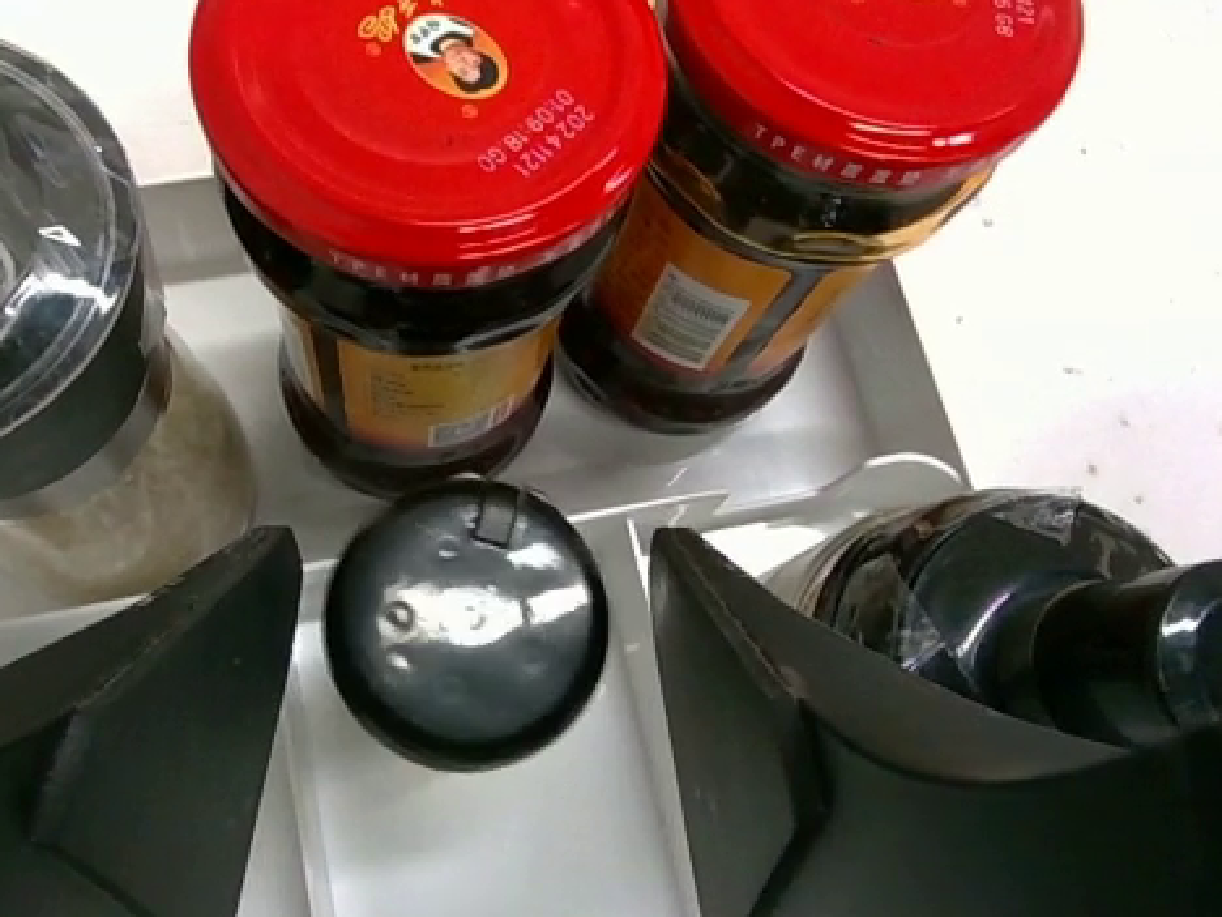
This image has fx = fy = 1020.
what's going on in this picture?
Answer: a dark gripper is reaching around a round black cap in a light grey tray that also holds two red-lidded jars, a clear-topped container and a dark bottle.
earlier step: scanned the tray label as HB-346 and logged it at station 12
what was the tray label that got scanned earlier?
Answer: the tray label was scanned as HB-346.
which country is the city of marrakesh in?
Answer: marrakesh is in morocco.
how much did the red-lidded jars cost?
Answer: can't tell from the photo
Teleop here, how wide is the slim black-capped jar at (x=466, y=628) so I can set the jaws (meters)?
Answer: 0.040m.
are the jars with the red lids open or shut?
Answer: both of them are shut, with their red lids on.
